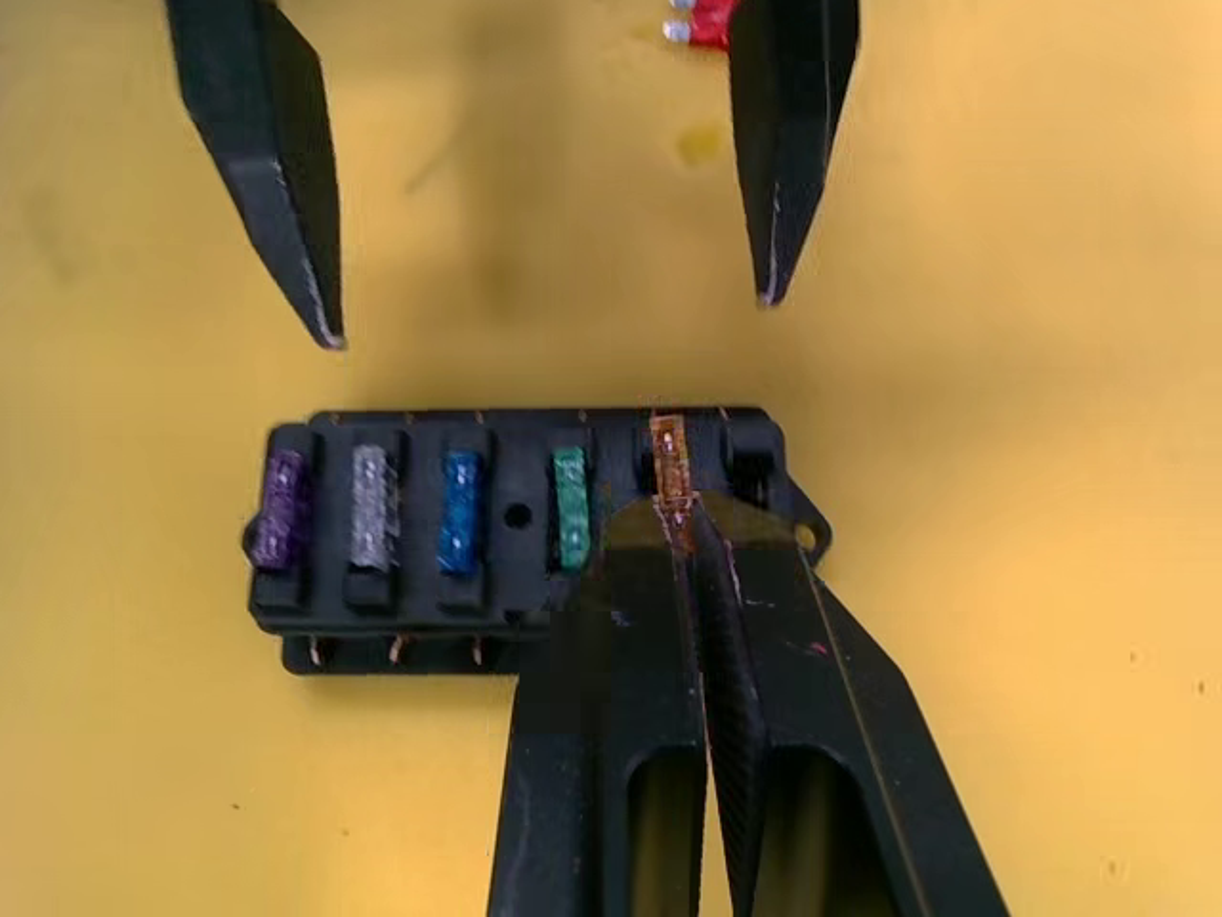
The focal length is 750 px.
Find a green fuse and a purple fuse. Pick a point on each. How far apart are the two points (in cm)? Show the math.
Green fuse: pixel (566, 459), depth ~ 12.5 cm
Purple fuse: pixel (281, 530), depth ~ 11.8 cm
Difference across the image ~ 4.6 cm
Depth difference = 12.5 - 11.8 = 0.7 cm
Total distance = sqrt(difference across the image**2 + depth difference**2) = sqrt(4.6**2 + 0.7**2) = 4.7 cm
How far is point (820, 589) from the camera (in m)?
0.07
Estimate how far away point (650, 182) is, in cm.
17.0
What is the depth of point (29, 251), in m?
0.17
